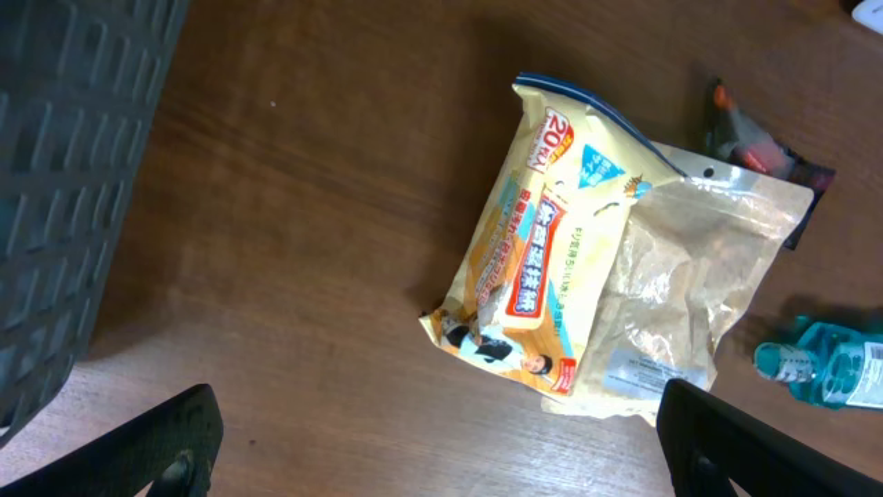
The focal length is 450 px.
> To pass between the blue bottle at pixel (x=829, y=366) and the orange-and-yellow packet at pixel (x=511, y=323) without going around either, which side of the blue bottle at pixel (x=829, y=366) should the fingers skim past, right or left?
left
> Relative to the orange-and-yellow packet at pixel (x=511, y=323), does the gripper go toward or away from it when sliding slightly left in the camera's view?
away from
